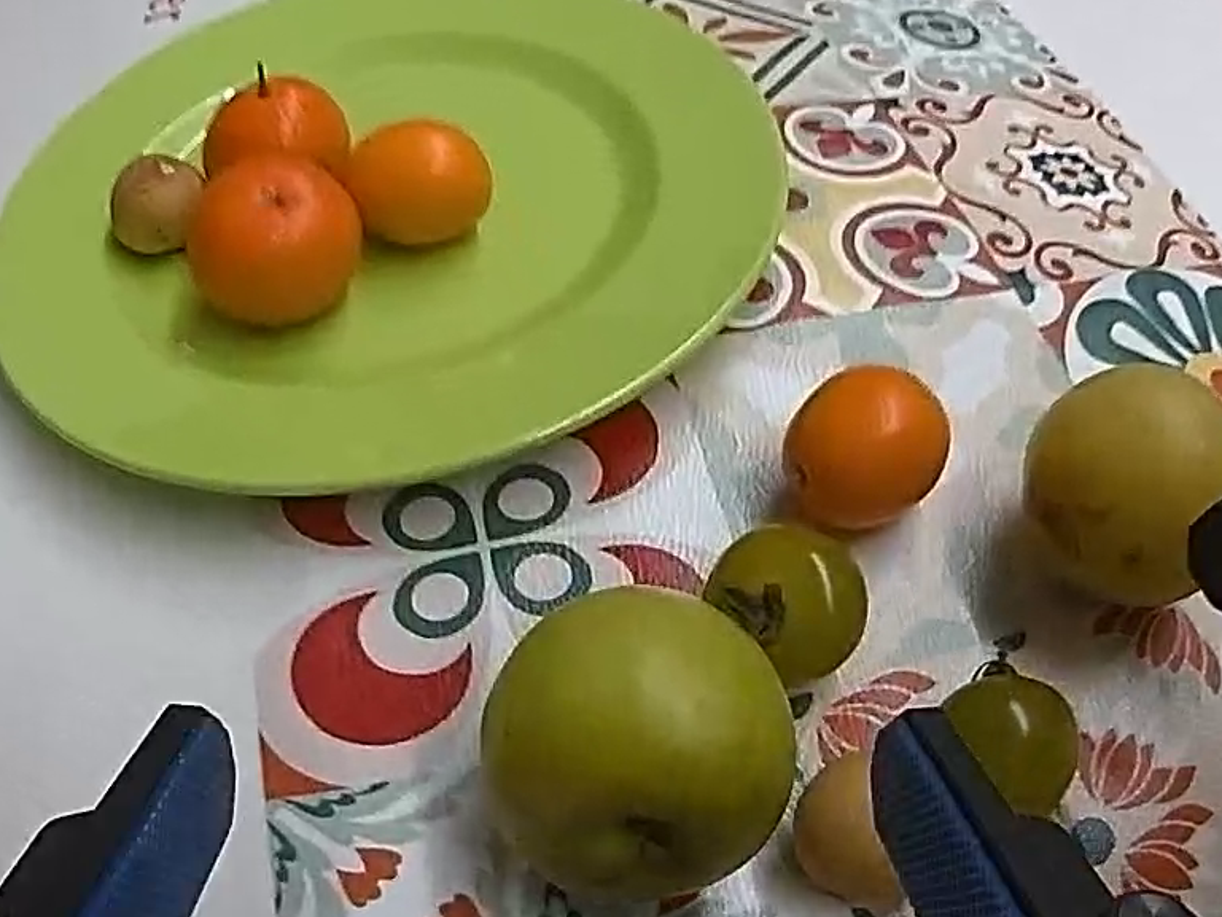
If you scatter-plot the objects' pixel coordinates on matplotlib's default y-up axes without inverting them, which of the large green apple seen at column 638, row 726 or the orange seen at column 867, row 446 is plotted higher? the large green apple
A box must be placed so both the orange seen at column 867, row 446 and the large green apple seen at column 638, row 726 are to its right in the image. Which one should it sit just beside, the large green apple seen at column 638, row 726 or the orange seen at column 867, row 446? the large green apple
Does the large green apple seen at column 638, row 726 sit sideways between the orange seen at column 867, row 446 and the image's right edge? no
